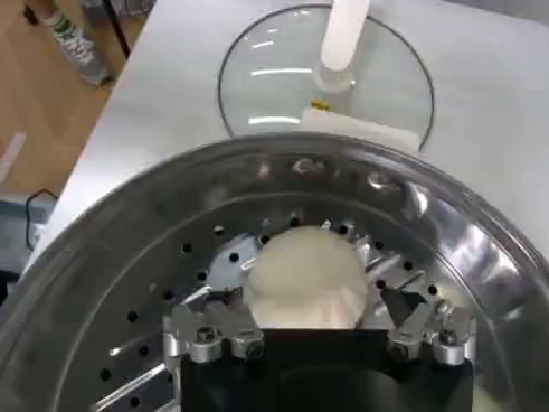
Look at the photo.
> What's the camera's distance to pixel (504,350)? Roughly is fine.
Pixel (504,350) sits about 20 cm away.
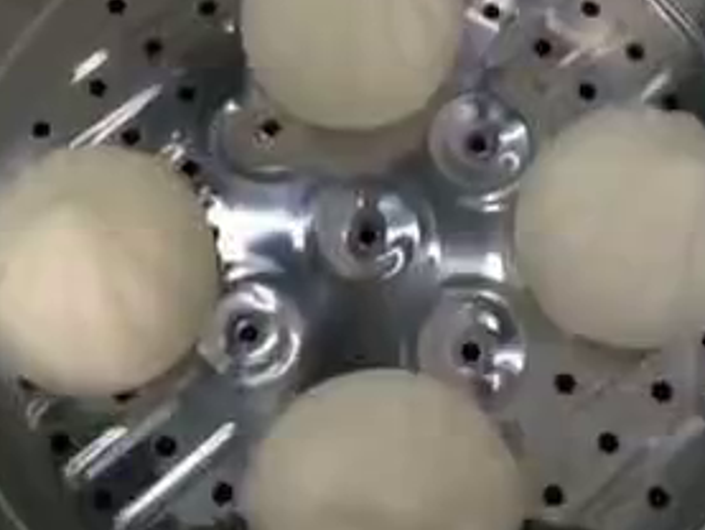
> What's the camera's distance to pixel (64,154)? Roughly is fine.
Pixel (64,154) sits about 26 cm away.
